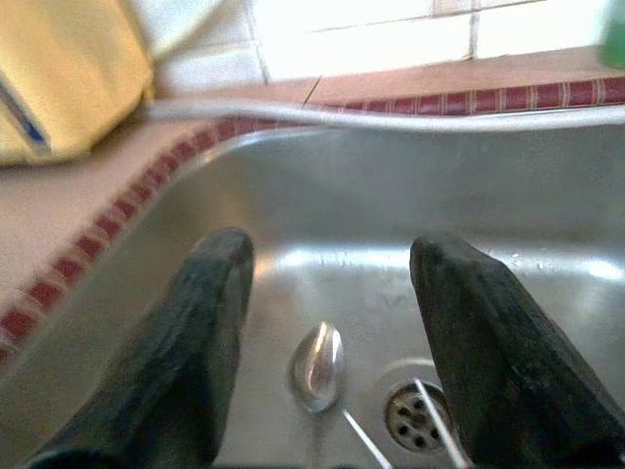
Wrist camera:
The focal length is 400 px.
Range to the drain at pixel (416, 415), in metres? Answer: Roughly 0.283 metres.
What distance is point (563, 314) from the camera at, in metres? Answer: Roughly 0.312 metres.
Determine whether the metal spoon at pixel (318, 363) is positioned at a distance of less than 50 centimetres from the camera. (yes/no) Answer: Yes.
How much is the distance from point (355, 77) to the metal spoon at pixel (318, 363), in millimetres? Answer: Roughly 253 millimetres.
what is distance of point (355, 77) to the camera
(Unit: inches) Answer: Roughly 14.2 inches.
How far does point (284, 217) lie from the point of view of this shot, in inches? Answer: Roughly 14.0 inches.
